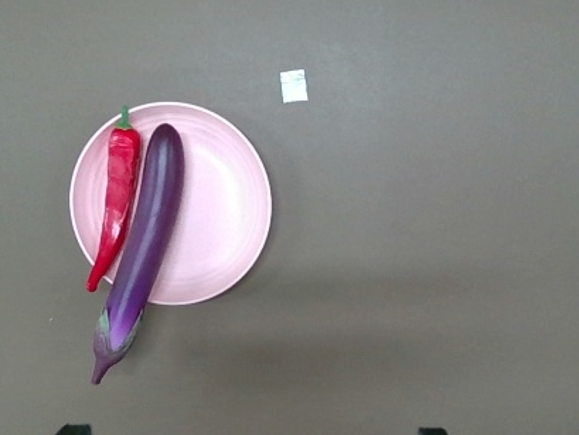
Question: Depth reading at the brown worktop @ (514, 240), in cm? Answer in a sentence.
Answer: The camera is 55.0 cm from the brown worktop @ (514, 240).

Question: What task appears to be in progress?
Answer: Possibly placing or removing vegetables from a plate.

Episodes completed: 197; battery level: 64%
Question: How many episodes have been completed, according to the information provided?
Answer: 197 episodes

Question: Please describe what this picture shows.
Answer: A red chili pepper and a purple eggplant lie on a round pink plate, with a small pale scrap nearby on a plain grey-brown surface.

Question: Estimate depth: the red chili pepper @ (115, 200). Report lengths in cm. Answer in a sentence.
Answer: The depth is 53.0 cm.

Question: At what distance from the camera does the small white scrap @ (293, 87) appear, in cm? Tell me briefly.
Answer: Maybe 54.3 cm.

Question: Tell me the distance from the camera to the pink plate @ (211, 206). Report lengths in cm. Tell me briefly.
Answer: 55.1 cm from the camera.

